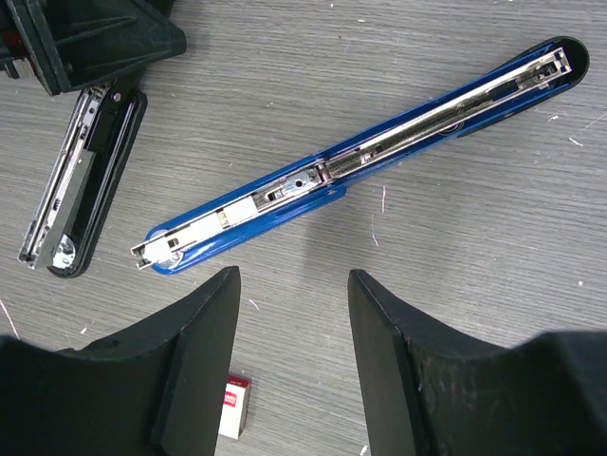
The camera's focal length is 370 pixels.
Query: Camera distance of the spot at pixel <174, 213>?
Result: 272 mm
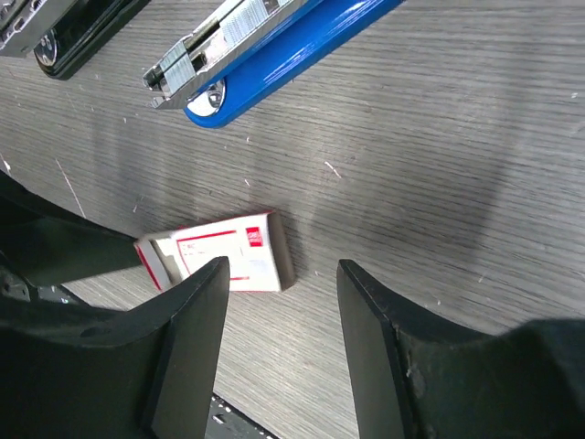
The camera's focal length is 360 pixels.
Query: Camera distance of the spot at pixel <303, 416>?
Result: 207 mm
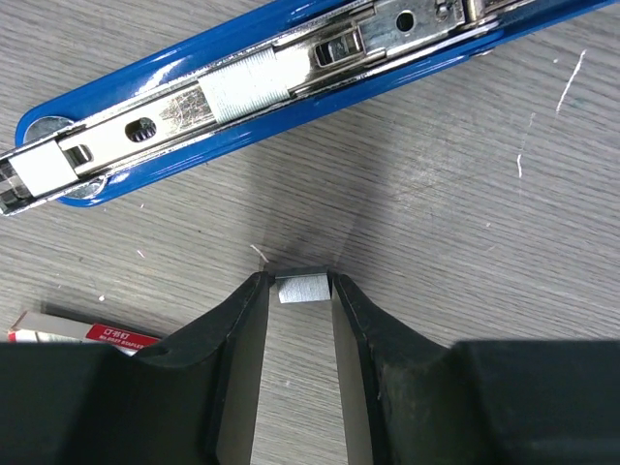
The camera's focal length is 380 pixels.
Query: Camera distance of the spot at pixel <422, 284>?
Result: 147 mm
